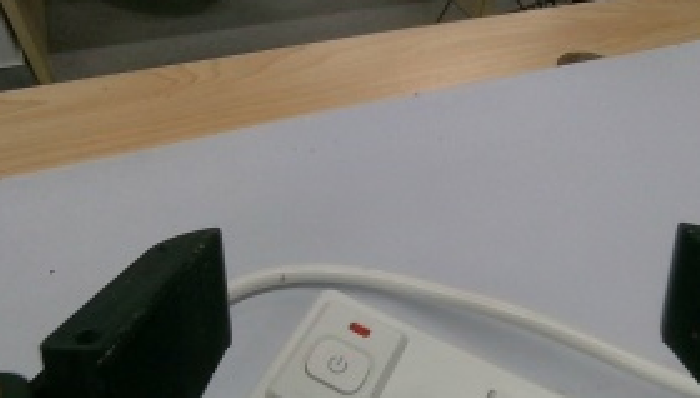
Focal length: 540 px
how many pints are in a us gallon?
there are 8 pints in a us gallon.
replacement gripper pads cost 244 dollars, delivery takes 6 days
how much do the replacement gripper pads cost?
the replacement gripper pads cost 244 dollars.
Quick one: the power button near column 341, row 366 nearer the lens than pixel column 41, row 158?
yes
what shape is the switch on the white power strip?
it's a square with rounded corners.
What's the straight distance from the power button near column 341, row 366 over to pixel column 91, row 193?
145 mm
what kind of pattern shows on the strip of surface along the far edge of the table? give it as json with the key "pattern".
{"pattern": "wood grain"}
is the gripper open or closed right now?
it's open
